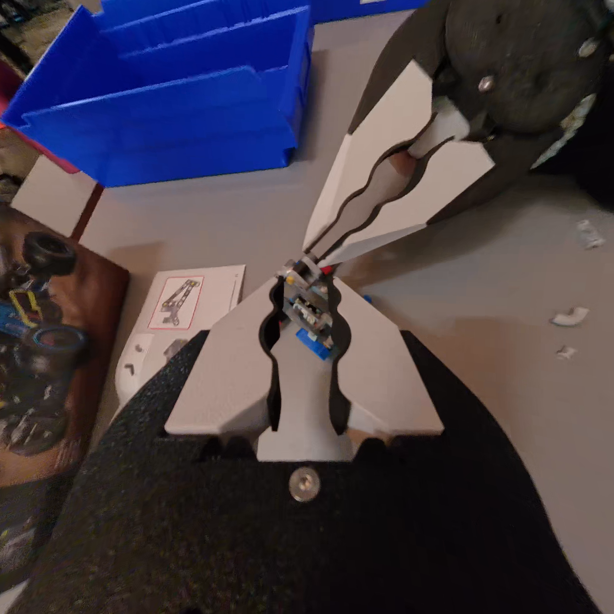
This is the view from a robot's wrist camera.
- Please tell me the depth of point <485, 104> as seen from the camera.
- It's about 121 mm away.
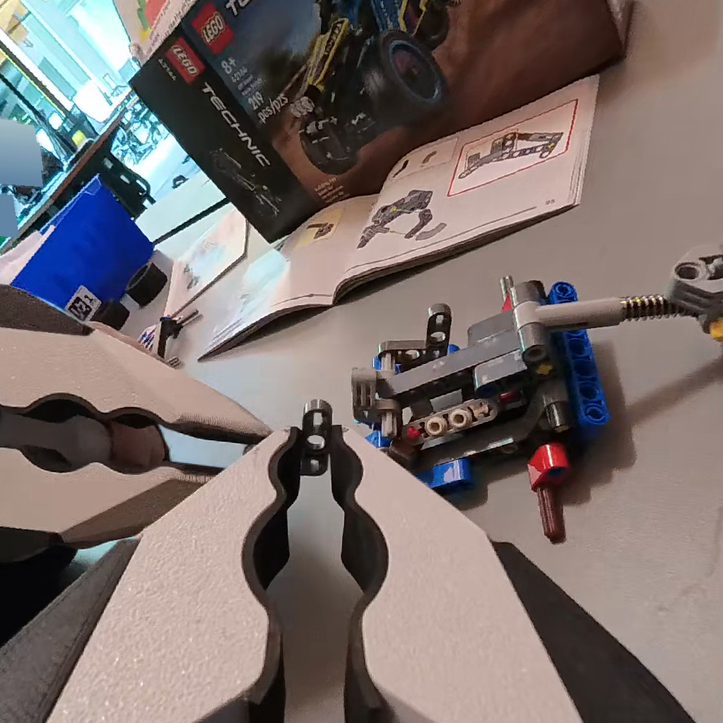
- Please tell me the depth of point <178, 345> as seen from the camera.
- It's about 474 mm away.
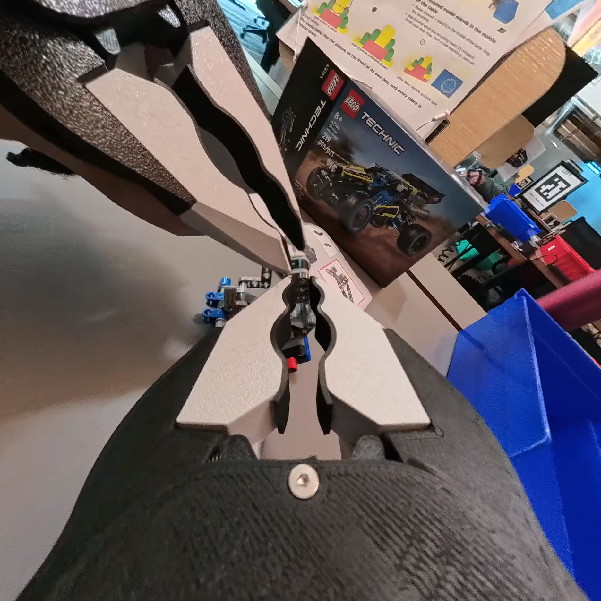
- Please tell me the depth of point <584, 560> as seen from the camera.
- It's about 243 mm away.
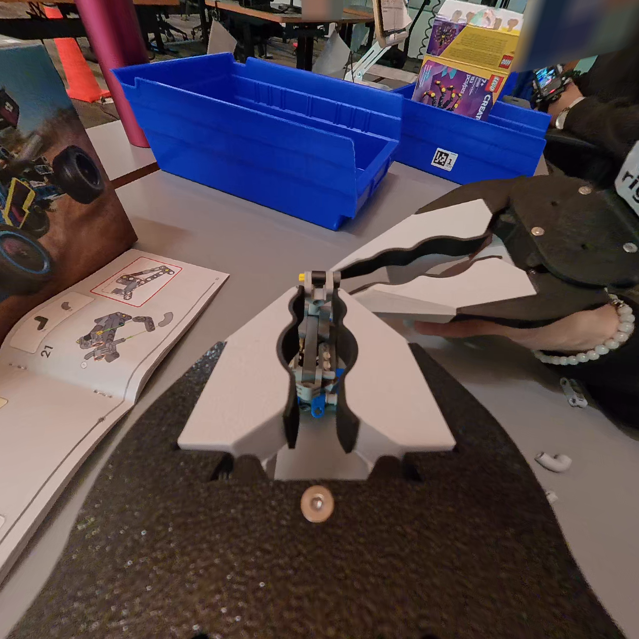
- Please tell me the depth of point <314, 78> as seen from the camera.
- It's about 388 mm away.
